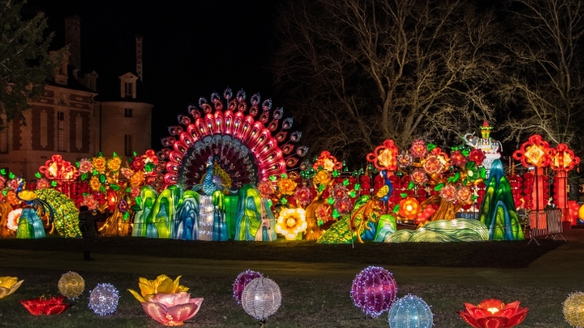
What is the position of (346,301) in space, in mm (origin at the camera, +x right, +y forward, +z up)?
(849, 13202, -2119)

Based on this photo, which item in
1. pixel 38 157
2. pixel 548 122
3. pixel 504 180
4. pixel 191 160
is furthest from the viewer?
pixel 38 157

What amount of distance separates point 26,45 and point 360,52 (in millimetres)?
26581

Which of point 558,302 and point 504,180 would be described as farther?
point 504,180

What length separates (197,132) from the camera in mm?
28337

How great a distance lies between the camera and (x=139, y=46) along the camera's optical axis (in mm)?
58369

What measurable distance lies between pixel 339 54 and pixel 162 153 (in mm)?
11943

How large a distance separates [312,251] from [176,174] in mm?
8199

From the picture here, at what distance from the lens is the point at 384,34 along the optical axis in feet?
126

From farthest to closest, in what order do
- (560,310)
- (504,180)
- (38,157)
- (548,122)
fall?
(38,157) → (548,122) → (504,180) → (560,310)

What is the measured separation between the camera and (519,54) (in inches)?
1467

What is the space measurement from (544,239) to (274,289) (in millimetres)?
15224

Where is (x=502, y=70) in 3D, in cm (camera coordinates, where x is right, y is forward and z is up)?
(965, 3895, 428)

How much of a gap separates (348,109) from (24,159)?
71.3 feet

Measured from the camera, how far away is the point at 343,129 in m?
38.3

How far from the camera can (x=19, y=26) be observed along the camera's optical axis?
1277 centimetres

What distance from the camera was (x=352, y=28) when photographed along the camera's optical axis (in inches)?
1540

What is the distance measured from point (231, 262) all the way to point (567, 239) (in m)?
10.7

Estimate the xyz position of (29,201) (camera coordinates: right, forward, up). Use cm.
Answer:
(-906, 2945, -128)

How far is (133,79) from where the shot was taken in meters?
56.3

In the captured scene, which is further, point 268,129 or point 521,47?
point 521,47

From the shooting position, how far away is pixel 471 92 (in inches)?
1463
